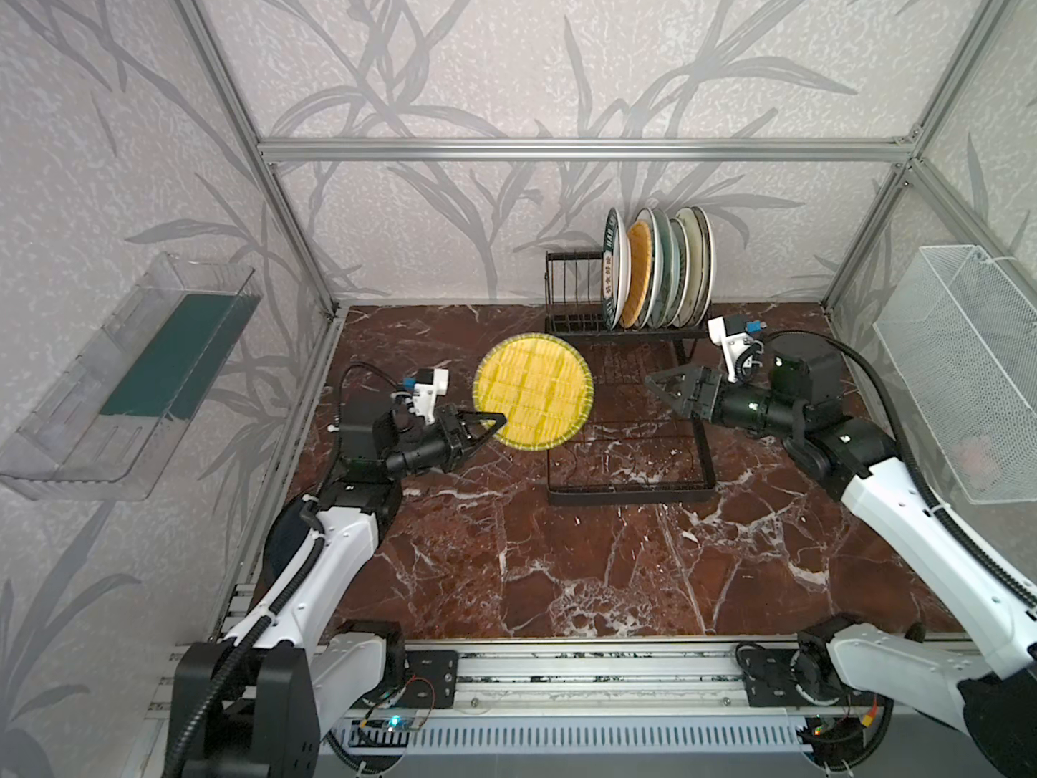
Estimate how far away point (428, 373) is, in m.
0.768
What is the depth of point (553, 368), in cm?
81.0
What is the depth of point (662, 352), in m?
1.157
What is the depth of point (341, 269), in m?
1.213
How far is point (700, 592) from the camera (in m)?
0.839
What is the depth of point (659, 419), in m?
1.051
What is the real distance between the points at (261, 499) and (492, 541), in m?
0.460
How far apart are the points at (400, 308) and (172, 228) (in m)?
0.511
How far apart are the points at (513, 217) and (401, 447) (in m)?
0.598
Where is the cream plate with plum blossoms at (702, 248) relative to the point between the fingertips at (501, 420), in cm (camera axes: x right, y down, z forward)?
30.0, -25.6, 1.4
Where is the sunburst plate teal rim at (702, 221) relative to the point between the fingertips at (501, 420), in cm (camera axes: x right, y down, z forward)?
30.6, -30.2, 3.2
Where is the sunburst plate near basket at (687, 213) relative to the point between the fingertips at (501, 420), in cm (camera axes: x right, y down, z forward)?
29.2, -32.2, 6.9
